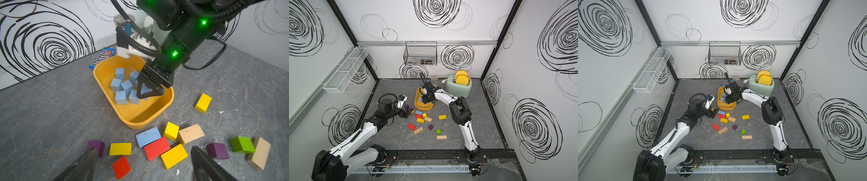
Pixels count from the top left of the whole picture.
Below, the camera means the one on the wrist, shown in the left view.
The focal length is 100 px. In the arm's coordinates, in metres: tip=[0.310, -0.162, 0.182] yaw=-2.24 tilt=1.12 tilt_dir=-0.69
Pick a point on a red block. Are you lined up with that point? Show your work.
Red block: pixel (156, 147)
Spot straight below the gripper: (140, 163)
Error right in the picture ~ 0.039 m
Error up in the picture ~ 0.028 m
Picture right, in the arm's axes = (cos(yaw), sin(yaw)) = (cos(-2.24), sin(-2.24)) = (-0.620, -0.784)
Picture up, in the arm's axes = (-sin(yaw), cos(yaw)) = (0.784, -0.620)
Move = error right * picture right + error up * picture up = 0.039 * (-0.620, -0.784) + 0.028 * (0.784, -0.620) = (-0.002, -0.048) m
Target = tip + move = (0.310, -0.162) + (-0.002, -0.048) = (0.308, -0.210) m
Distance to move = sqrt((-0.002)**2 + (-0.048)**2) = 0.048 m
Lined up (within 0.02 m)? 0.048 >= 0.02, so no
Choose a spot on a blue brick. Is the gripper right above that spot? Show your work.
Blue brick: pixel (148, 139)
Spot straight below the gripper: (140, 163)
Error right in the picture ~ 0.018 m
Error up in the picture ~ 0.046 m
Picture right, in the arm's axes = (cos(yaw), sin(yaw)) = (cos(-2.24), sin(-2.24)) = (-0.620, -0.784)
Picture up, in the arm's axes = (-sin(yaw), cos(yaw)) = (0.784, -0.620)
Move = error right * picture right + error up * picture up = 0.018 * (-0.620, -0.784) + 0.046 * (0.784, -0.620) = (0.025, -0.043) m
Target = tip + move = (0.310, -0.162) + (0.025, -0.043) = (0.335, -0.205) m
Distance to move = sqrt(0.025**2 + (-0.043)**2) = 0.050 m
Lined up (within 0.02 m)? 0.050 >= 0.02, so no
